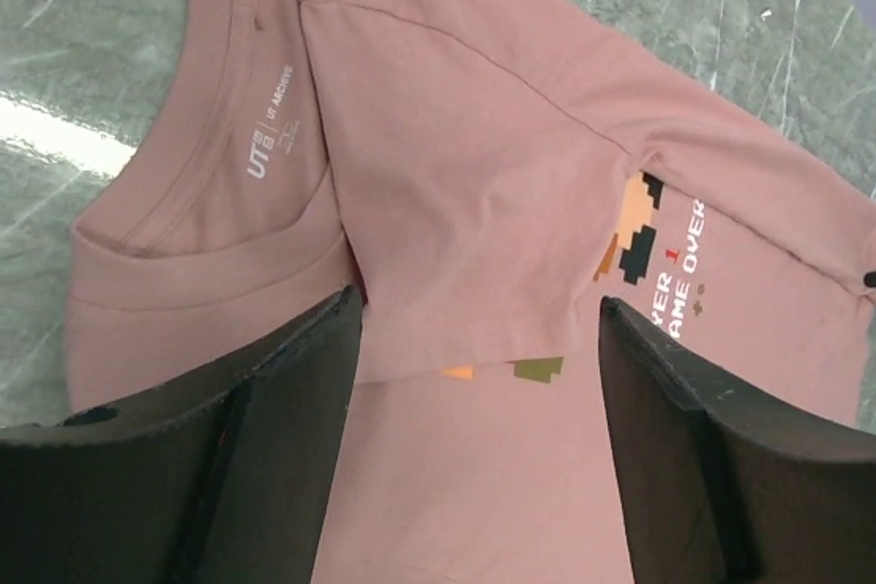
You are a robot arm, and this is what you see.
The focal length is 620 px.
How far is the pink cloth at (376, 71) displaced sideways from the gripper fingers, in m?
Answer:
0.059m to the left
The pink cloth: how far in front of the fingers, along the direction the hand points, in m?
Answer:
0.174m
